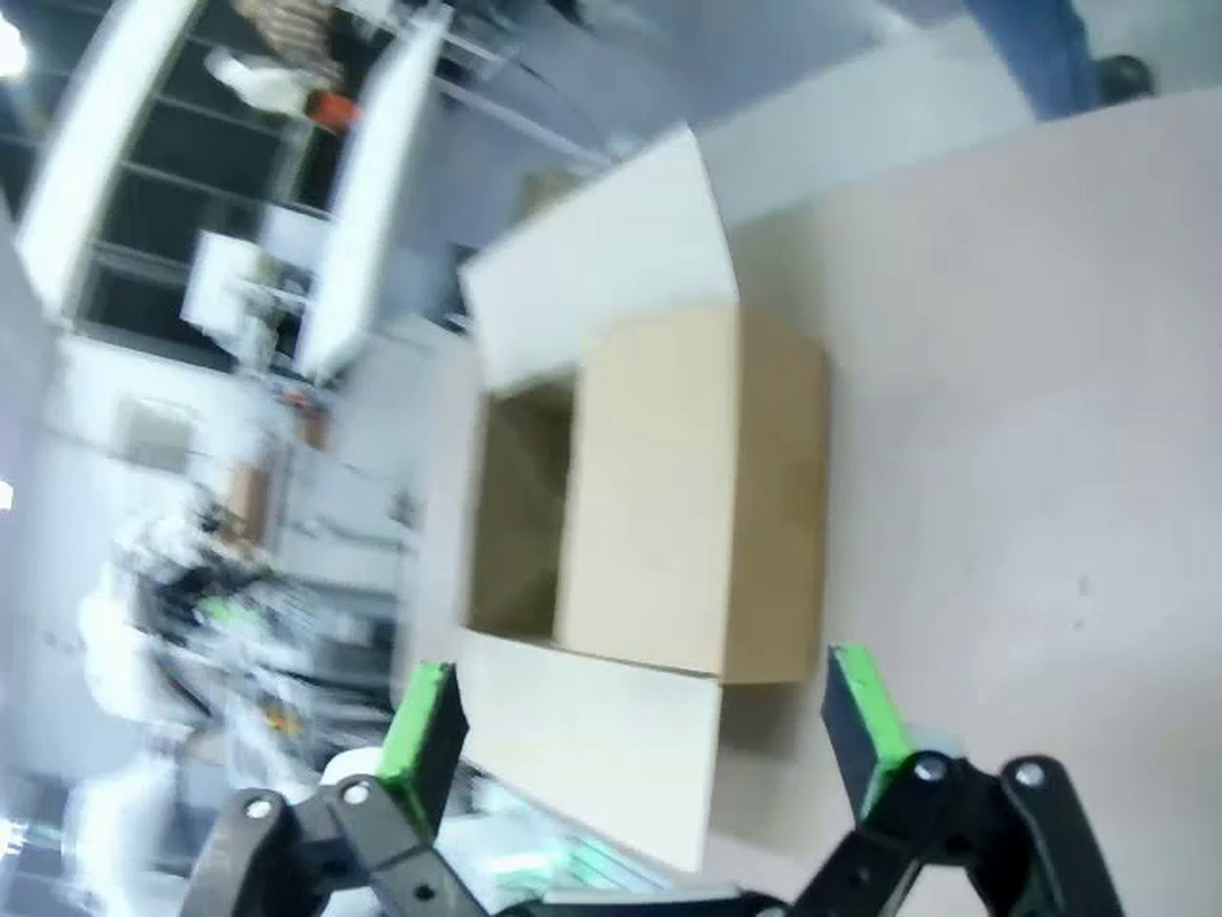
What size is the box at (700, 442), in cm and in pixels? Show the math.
Physical size: about 23.4 cm
Opposite edges: (685, 668), (710, 308)
Size in pixels = sqrt((710 - 685)^2 + (668 - 308)^2) = 361 px
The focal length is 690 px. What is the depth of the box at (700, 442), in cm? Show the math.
Distance from the camera = focal length * physical size / size in pixels = 690 * 23.4 / 361 = 44.7 cm
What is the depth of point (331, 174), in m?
4.738
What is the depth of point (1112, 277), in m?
0.337
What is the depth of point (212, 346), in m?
4.612
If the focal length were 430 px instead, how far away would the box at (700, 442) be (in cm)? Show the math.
Distance from the camera = focal length * physical size / size in pixels = 430 * 23.4 / 361 = 27.9 cm
